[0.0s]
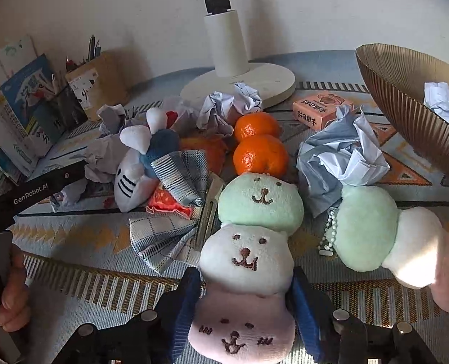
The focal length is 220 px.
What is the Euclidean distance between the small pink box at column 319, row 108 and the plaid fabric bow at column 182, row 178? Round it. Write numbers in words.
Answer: fifteen centimetres
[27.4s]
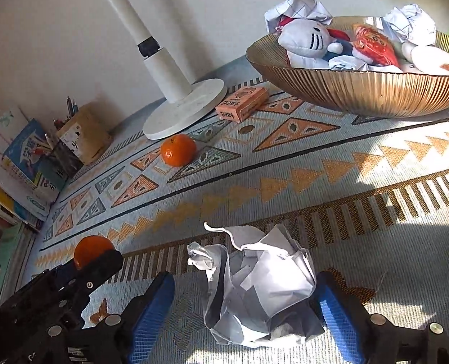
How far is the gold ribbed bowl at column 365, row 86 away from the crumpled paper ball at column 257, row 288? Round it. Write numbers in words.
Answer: fourteen centimetres
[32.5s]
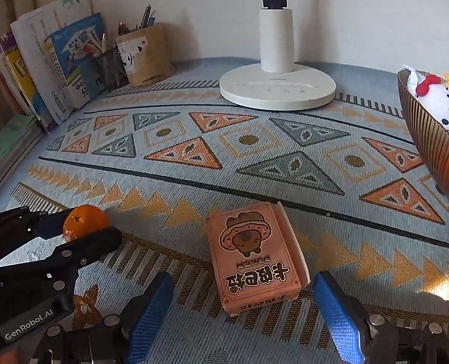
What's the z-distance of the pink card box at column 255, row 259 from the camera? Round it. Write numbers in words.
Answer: eleven centimetres
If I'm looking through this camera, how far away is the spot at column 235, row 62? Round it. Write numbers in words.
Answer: thirty-eight centimetres
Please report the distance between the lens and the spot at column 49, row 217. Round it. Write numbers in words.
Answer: thirteen centimetres
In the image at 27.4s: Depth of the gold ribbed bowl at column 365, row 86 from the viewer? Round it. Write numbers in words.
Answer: eleven centimetres
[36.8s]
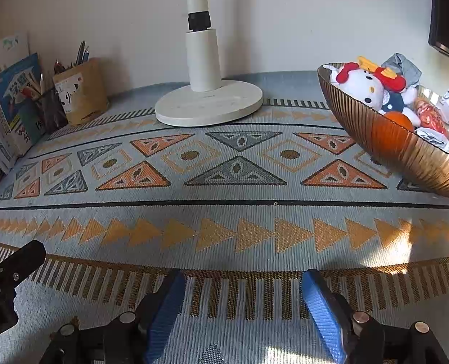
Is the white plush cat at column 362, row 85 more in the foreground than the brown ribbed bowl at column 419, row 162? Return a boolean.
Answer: false
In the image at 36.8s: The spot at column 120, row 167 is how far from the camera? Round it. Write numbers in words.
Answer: twenty-three centimetres
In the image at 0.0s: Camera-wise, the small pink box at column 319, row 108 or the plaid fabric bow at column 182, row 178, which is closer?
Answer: the plaid fabric bow
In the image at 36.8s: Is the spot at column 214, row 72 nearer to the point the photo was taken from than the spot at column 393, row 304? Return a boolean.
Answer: false
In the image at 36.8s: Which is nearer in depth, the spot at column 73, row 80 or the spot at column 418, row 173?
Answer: the spot at column 418, row 173
